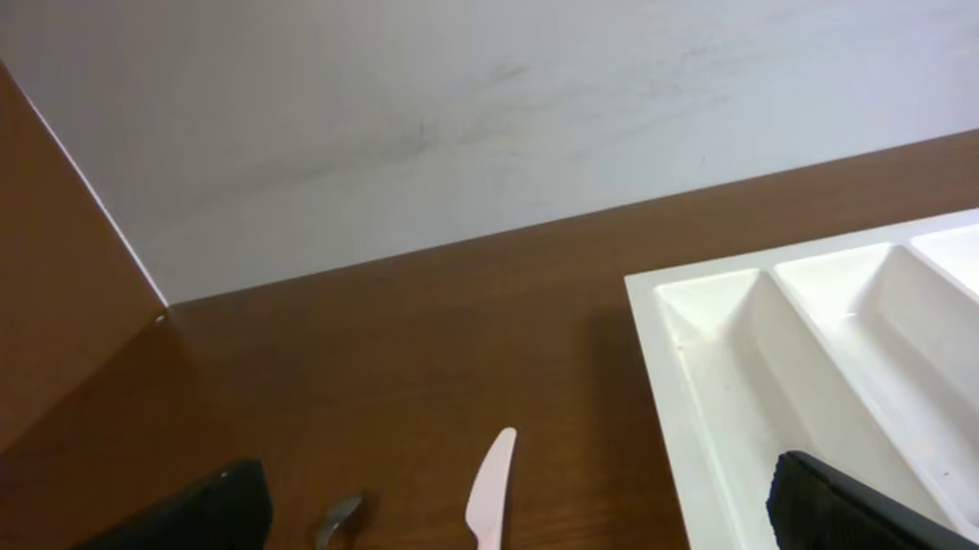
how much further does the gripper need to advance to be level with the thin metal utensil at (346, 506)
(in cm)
15.4 cm in the pointing direction.
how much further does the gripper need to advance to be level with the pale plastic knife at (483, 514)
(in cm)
13.7 cm in the pointing direction.
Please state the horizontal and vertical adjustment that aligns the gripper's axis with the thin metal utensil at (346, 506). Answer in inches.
The sideways and vertical offset from the gripper's axis to the thin metal utensil at (346, 506) is 4.1 in to the left and 7.0 in down.
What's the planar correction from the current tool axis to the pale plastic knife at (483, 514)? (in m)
The gripper should go 0.022 m to the left and 0.164 m down.
